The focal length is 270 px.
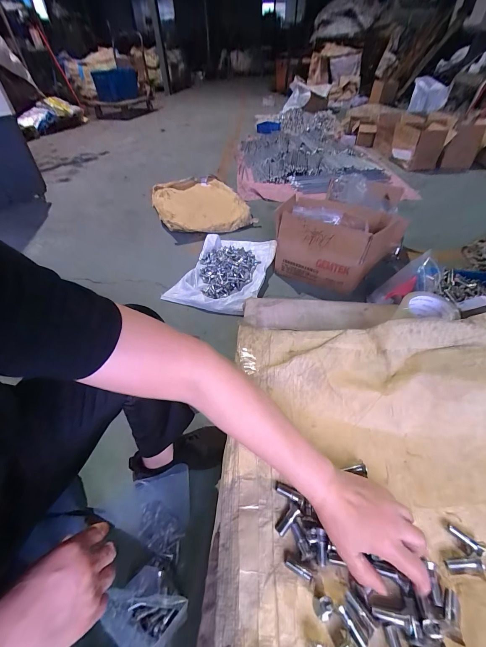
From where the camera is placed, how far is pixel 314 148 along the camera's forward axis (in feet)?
7.66

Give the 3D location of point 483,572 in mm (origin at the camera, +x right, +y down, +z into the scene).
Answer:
(268, 278, 304)

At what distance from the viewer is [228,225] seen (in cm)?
153.7

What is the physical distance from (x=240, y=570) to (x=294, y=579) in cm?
6.2

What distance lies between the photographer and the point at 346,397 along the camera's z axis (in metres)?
0.43

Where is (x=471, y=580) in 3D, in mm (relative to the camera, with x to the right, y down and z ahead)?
(253, 285, 302)

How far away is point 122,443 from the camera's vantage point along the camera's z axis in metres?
0.65

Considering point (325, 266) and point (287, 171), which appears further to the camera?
point (287, 171)

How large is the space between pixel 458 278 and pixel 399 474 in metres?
0.93

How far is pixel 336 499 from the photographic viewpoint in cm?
30.2

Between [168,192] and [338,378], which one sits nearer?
[338,378]

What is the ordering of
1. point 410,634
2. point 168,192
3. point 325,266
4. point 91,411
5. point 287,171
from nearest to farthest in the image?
point 410,634
point 91,411
point 325,266
point 168,192
point 287,171

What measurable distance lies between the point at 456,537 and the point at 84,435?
1.728 ft

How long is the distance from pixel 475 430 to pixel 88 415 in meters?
0.58

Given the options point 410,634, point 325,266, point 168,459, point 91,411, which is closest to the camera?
point 410,634

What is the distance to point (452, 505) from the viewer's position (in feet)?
1.15

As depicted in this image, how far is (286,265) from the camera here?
118.3 centimetres

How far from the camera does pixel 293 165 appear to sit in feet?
7.11

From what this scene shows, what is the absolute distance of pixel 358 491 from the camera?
31.0 cm

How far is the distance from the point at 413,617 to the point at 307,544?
112 mm

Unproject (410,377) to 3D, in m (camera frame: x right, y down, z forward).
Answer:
(0.263, 0.085, 0.429)

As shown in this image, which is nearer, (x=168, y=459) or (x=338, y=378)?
(x=338, y=378)

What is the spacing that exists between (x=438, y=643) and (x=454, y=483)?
16.9 centimetres
